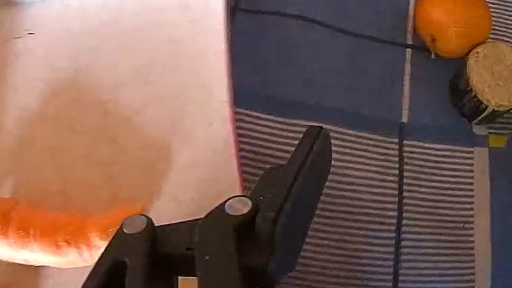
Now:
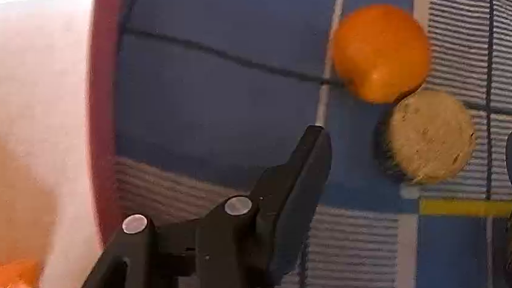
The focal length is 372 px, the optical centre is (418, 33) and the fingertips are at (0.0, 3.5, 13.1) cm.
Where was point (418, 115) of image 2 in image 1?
[486, 59]
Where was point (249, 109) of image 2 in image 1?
[349, 66]
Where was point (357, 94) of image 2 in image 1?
[437, 48]
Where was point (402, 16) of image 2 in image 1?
out of view
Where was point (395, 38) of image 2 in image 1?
[463, 4]
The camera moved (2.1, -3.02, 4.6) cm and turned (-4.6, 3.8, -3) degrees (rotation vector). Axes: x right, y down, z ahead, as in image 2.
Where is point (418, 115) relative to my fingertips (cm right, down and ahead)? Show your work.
Same point in image 1: (486, 59)
Lens distortion: small
With the camera's turn undone = (486, 59) rotated by (4.6, -3.8, 3) degrees = (460, 32)
Disparity in y = 32 − 115 = -83 px
Pixels from centre = 32 − 33 = -1 px
Depth = (focal length × move down − pixels from centre × move ahead) / disparity = (372 × (-3.02) − (-1) × 4.6) / (-83) = (-1123.44 − (-4.6)) / (-83) = -1118.84 / (-83) = 13.5 cm
Right of the camera = (x − centre x) × depth / focal length = (418 − 418) × 13.5 / 372 = 0.0 cm
Down from the camera = (y − centre y) × depth / focal length = (115 − 33) × 13.5 / 372 = 3.0 cm
Offset = (right, down, depth) − fingertips = (0.0, 3.0, 13.5) − (0.0, 3.5, 13.1) = (0.0, -0.5, 0.4) cm
Between the fingers? maybe
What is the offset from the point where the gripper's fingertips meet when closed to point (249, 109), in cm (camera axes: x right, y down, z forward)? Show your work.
Same point in image 1: (349, 66)
Lens distortion: too large to triangulate
Depth ≈ 13.4 cm
Right of the camera ≈ -6.7 cm
Down from the camera ≈ 3.0 cm
Offset = (right, down, depth) − fingertips = (-6.7, 3.0, 13.4) − (0.0, 3.5, 13.1) = (-6.7, -0.5, 0.3) cm
Between the fingers? no
